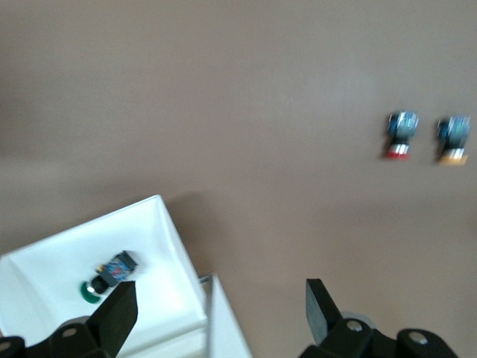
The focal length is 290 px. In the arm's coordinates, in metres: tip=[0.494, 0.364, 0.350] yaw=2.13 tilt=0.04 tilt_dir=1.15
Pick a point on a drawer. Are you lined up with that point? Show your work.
Drawer: pixel (172, 246)
Where the gripper would land: (228, 184)
Error right in the picture ≈ -0.077 m
Error up in the picture ≈ -0.064 m
Picture right, in the arm's axes = (cos(yaw), sin(yaw)) = (cos(2.13), sin(2.13)) = (-0.531, 0.848)
Picture up, in the arm's axes = (-sin(yaw), cos(yaw)) = (-0.848, -0.531)
Move = error right × picture right + error up × picture up = -0.077 × (-0.531, 0.848) + (-0.064) × (-0.848, -0.531) = (0.095, -0.031) m
New position = tip + move = (0.494, 0.364) + (0.095, -0.031) = (0.589, 0.333) m
Distance to move = √(0.095² + (-0.031)²) = 0.100 m
Lined up (within 0.02 m)? 0.100 ≥ 0.02, so no
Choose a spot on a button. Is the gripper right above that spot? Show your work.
Button: pixel (108, 273)
Where the gripper would land: (228, 184)
Error right in the picture ≈ -0.173 m
Error up in the picture ≈ -0.107 m
Picture right, in the arm's axes = (cos(yaw), sin(yaw)) = (cos(2.13), sin(2.13)) = (-0.531, 0.848)
Picture up, in the arm's axes = (-sin(yaw), cos(yaw)) = (-0.848, -0.531)
Move = error right × picture right + error up × picture up = -0.173 × (-0.531, 0.848) + (-0.107) × (-0.848, -0.531) = (0.183, -0.090) m
New position = tip + move = (0.494, 0.364) + (0.183, -0.090) = (0.677, 0.274) m
Distance to move = √(0.183² + (-0.090)²) = 0.204 m
Lined up (within 0.02 m)? 0.204 ≥ 0.02, so no
